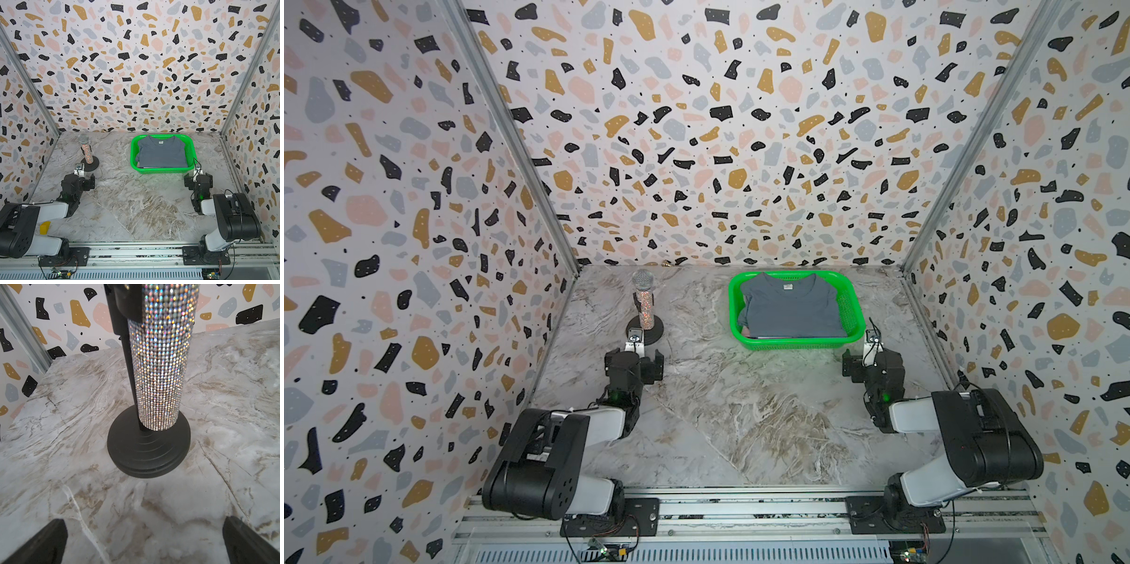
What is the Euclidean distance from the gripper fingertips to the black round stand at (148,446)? Around 99 mm, I'd say.
